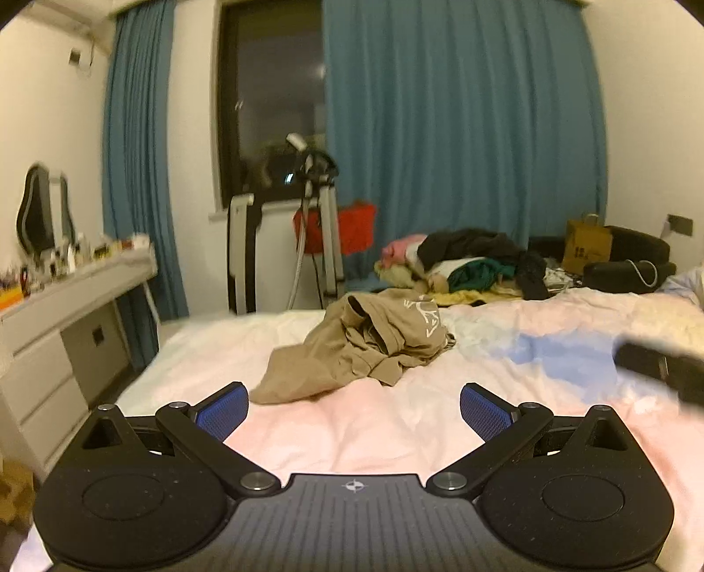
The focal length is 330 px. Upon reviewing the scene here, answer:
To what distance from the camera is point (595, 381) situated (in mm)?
434

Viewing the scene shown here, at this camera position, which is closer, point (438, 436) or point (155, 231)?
point (438, 436)

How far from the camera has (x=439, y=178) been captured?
1589 mm

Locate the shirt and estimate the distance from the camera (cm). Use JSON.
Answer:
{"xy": [364, 347], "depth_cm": 51.0}

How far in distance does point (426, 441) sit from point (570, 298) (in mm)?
659

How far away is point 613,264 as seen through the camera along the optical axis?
1.055m

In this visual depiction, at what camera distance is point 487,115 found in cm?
145.7

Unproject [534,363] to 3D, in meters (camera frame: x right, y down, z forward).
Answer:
(0.310, 0.098, 0.507)

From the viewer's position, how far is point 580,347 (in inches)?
21.03

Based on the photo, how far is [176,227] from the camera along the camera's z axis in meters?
1.678

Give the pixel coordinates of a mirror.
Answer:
(37,211)

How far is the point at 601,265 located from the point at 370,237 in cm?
97.9

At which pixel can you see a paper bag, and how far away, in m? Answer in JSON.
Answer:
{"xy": [588, 246], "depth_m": 1.425}

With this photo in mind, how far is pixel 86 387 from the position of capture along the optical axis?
4.254ft

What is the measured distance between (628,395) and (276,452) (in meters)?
0.542

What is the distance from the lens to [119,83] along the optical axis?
4.000ft

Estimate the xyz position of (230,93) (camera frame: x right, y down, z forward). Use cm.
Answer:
(-75.2, -127.2, 154.9)

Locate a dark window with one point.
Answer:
(270,110)

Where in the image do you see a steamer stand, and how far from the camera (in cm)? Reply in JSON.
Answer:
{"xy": [323, 229], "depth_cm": 113.8}

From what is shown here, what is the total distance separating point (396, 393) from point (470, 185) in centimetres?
147.1

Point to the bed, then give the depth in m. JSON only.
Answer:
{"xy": [352, 431], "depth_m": 0.380}

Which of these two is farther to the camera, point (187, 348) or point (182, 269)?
point (182, 269)

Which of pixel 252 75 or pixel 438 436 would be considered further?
pixel 252 75
